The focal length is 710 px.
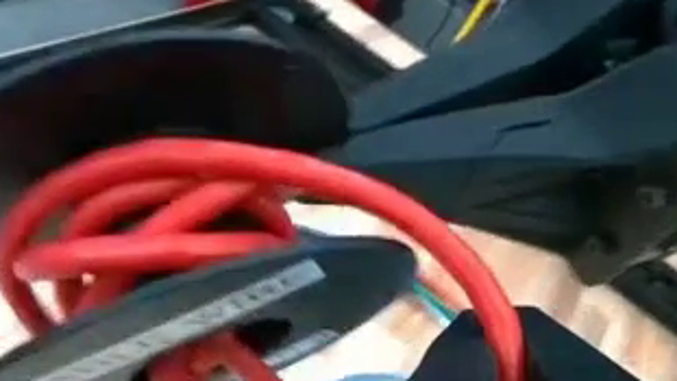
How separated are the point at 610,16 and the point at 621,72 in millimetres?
14

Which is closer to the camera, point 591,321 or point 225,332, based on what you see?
point 225,332

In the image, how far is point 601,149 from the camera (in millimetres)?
132

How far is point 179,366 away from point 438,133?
62 mm

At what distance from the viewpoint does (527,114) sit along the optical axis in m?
0.14

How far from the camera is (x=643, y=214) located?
14.0 cm

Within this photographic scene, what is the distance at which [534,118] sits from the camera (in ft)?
0.44

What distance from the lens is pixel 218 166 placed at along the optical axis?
100 millimetres

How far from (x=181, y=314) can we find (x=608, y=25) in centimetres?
10.2

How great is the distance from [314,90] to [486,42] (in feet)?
0.15

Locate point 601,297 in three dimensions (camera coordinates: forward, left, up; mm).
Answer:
(612, -239, -96)

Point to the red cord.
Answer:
[484, 312]

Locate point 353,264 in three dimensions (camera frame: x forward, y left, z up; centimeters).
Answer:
(10.6, -0.3, -1.1)

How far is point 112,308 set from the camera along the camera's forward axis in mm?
92

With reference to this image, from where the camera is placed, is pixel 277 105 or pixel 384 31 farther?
pixel 384 31

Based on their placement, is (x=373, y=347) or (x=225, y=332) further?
(x=373, y=347)

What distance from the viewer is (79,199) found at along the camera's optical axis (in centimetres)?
10.4

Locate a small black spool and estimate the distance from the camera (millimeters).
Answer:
[136, 92], 106 millimeters

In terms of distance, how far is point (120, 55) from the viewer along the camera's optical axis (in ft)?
0.33
